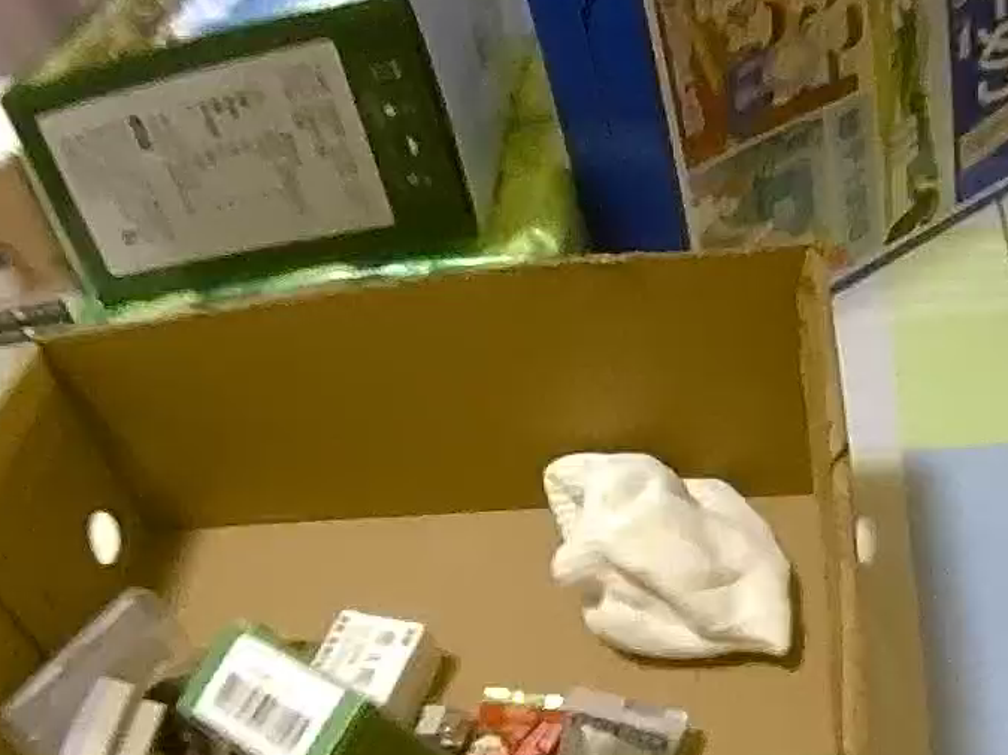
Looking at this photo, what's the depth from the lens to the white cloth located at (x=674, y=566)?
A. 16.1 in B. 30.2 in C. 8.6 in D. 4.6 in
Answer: A
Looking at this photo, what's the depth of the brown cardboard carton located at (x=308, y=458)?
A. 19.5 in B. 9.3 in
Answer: A
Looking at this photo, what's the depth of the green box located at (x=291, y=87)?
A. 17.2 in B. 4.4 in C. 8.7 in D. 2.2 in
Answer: A
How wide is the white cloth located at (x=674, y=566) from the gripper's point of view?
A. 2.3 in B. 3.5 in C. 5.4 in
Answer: B
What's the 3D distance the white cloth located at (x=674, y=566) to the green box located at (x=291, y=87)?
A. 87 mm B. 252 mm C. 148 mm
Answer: B
